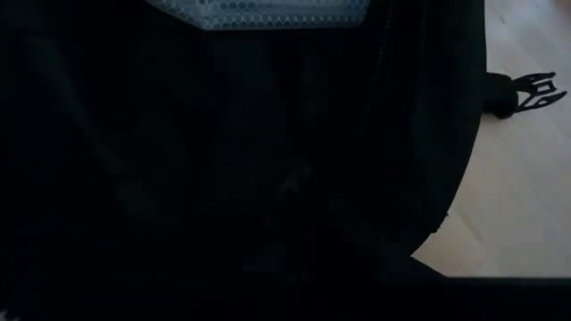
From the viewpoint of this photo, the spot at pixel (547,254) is 15 centimeters away.
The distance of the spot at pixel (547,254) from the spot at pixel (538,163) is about 5 centimeters.
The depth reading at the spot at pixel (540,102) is 19 centimeters.
